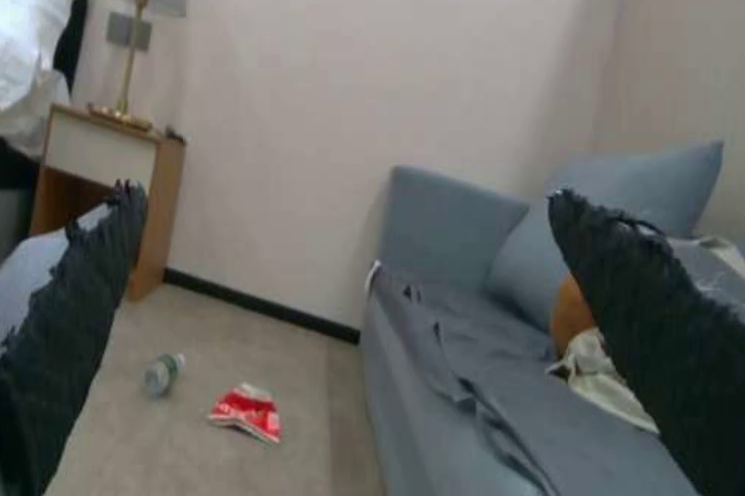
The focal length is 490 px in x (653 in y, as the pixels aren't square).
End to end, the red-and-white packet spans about 6 in.
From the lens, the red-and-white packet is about 46 in away.
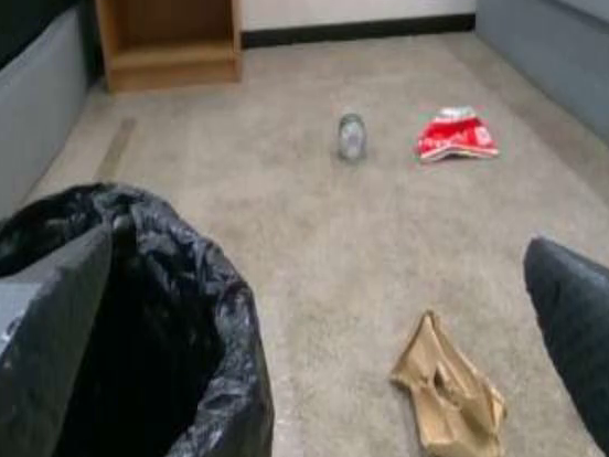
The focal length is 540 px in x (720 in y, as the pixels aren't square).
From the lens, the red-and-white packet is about 46 in away.
